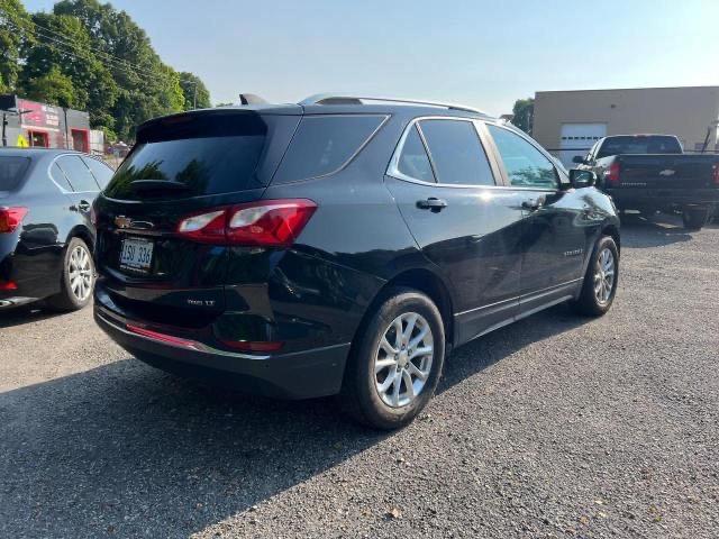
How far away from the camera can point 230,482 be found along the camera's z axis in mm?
2740

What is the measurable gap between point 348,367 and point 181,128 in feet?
5.26

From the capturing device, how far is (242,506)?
2553 millimetres

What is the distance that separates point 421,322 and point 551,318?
2.71 m

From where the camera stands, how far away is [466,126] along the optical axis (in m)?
3.96

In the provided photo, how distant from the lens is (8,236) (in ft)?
15.9

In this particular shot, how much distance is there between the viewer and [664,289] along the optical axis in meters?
6.76

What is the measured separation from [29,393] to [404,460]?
2561 mm

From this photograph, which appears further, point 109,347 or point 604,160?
point 604,160

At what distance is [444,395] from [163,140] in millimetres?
2340

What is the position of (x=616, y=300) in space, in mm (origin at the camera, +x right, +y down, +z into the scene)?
(2805, 338, 6227)

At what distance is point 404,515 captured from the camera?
8.16ft

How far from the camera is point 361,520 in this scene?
2463 millimetres

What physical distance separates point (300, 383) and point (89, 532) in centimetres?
107

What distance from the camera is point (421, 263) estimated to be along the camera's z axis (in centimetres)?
322

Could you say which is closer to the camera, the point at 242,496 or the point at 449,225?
the point at 242,496

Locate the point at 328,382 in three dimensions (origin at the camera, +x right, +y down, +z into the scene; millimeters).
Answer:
(-155, 567, 2859)

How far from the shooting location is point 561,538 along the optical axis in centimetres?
233

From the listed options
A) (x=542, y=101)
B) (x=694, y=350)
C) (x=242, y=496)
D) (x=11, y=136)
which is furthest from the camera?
(x=542, y=101)

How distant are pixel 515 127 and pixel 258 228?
274 cm

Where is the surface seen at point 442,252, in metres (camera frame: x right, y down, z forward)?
(0.49, -0.10, 3.36)

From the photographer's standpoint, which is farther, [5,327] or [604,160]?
[604,160]

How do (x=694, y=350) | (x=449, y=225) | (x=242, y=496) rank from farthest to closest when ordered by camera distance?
(x=694, y=350), (x=449, y=225), (x=242, y=496)
